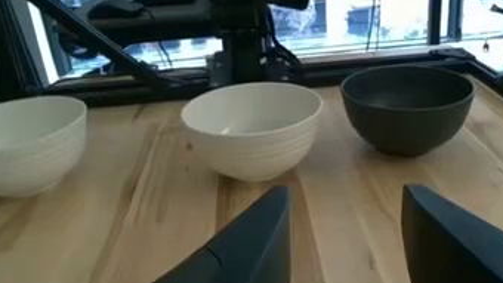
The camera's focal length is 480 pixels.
The black bowl @ x=431, y=91 — how wide is it in reality? Report lengths in mm. A rough figure will do. Answer: About 129 mm.
depth of the black bowl @ x=431, y=91
Report lengths in mm. A rough figure will do. Answer: The camera is 605 mm from the black bowl @ x=431, y=91.
